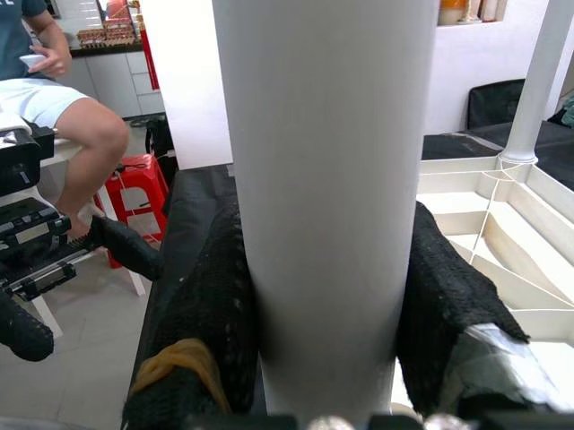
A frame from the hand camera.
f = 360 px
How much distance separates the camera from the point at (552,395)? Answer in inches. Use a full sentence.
From the viewpoint of this photo, the point at (552,395) is 2.3in away.

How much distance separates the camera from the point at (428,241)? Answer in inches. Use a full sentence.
From the viewpoint of this photo, the point at (428,241) is 2.8in away.

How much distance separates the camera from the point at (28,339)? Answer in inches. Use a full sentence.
From the viewpoint of this photo, the point at (28,339) is 8.1in away.

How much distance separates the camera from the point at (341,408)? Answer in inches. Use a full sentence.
From the viewpoint of this photo, the point at (341,408) is 3.0in away.

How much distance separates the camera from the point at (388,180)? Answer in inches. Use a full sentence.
From the viewpoint of this photo, the point at (388,180) is 2.2in away.

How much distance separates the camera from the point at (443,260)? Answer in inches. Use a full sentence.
From the viewpoint of this photo, the point at (443,260) is 2.6in away.

